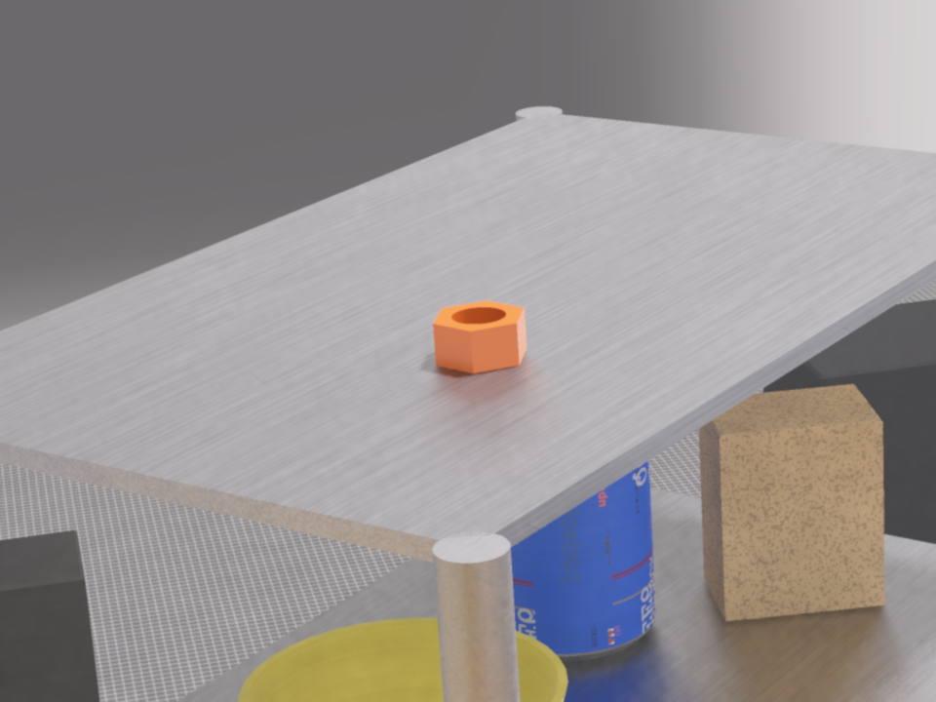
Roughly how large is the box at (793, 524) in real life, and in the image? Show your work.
Actual size: about 8.5 cm
Opposite edges: (789, 390), (797, 614)
Apparent size = sqrt((797 - 789)^2 + (614 - 390)^2) = 224 px
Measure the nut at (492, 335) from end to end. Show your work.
Actual size: about 2.7 cm
Opposite edges: (434, 340), (524, 333)
Apparent size = sqrt((524 - 434)^2 + (340 - 333)^2) = 90 px
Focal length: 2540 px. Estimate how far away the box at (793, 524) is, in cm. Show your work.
Depth = focal length * actual size / apparent size = 2540 * 8.5 / 224 = 96.4 cm
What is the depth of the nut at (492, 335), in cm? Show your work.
Depth = focal length * actual size / apparent size = 2540 * 2.7 / 90 = 76.2 cm
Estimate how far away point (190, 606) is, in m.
4.313
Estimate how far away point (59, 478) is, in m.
4.926
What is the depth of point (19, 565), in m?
2.831
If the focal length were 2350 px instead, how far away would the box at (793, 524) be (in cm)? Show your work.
Depth = focal length * actual size / apparent size = 2350 * 8.5 / 224 = 89.2 cm
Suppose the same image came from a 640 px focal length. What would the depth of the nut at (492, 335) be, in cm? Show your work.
Depth = focal length * actual size / apparent size = 640 * 2.7 / 90 = 19.2 cm
